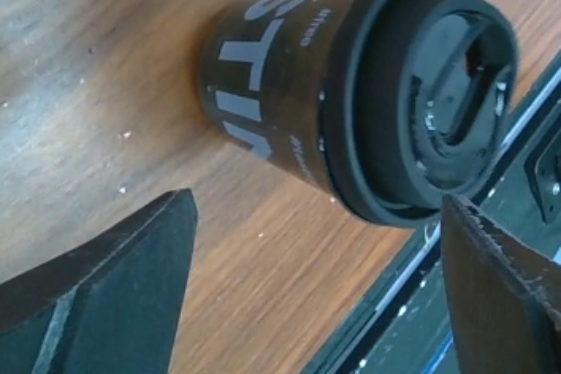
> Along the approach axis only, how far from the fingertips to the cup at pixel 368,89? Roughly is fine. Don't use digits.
forty-seven millimetres
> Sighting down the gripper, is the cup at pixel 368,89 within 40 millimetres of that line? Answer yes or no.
yes
